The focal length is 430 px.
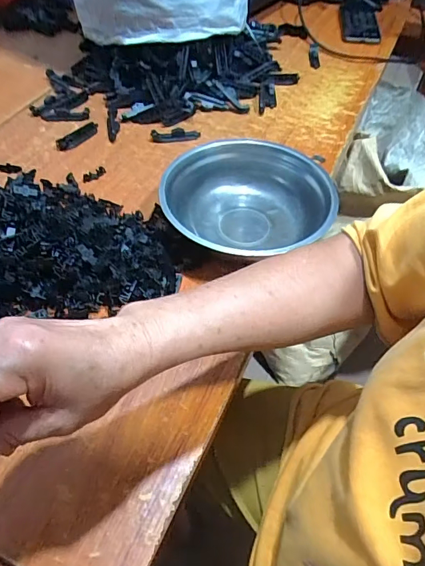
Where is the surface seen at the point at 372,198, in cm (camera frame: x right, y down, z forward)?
(28.2, -14.9, 76.5)

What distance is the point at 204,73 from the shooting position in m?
0.73

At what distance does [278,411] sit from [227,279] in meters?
0.23

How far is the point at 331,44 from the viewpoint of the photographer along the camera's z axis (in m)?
0.93

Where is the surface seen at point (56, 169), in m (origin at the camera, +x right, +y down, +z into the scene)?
(-0.223, -0.162, 0.621)

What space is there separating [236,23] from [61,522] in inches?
30.08

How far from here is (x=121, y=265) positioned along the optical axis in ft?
1.54

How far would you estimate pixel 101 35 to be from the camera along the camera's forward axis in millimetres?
712

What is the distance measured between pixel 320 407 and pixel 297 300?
0.645 feet

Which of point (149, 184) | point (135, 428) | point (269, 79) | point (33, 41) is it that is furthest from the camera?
point (33, 41)

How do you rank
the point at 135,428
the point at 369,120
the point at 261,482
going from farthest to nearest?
the point at 369,120 → the point at 261,482 → the point at 135,428

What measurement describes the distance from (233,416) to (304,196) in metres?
0.28

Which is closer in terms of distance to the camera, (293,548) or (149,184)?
(293,548)

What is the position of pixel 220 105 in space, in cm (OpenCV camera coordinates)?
(1.3, -30.3, 73.9)

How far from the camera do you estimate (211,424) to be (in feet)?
1.29

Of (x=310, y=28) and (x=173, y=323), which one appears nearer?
(x=173, y=323)

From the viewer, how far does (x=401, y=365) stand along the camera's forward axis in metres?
0.27

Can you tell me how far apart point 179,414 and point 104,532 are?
10.9 centimetres

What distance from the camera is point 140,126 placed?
0.70m

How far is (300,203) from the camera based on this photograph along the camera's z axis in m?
0.55

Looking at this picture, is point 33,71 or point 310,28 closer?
point 33,71

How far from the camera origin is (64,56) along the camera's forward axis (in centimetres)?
85.9

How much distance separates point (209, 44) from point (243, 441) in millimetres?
625
